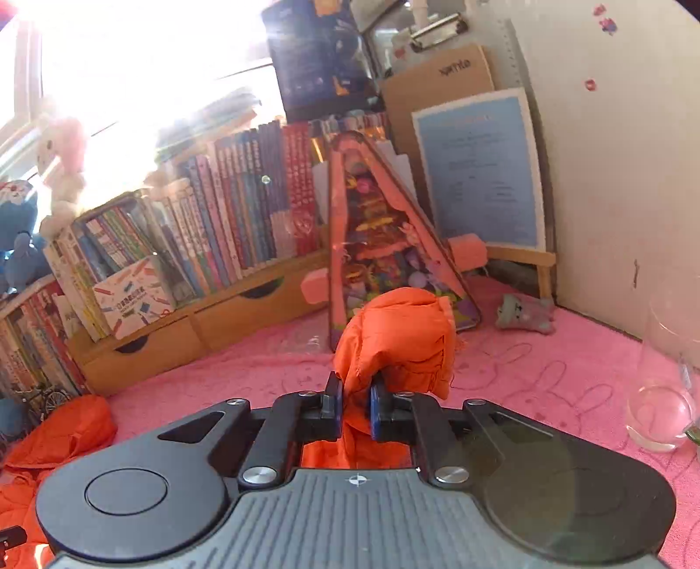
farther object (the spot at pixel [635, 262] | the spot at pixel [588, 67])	the spot at pixel [635, 262]
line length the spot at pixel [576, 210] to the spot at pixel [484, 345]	0.175m
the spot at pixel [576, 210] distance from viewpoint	0.276m
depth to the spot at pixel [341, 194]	0.306m
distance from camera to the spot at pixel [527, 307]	0.330m
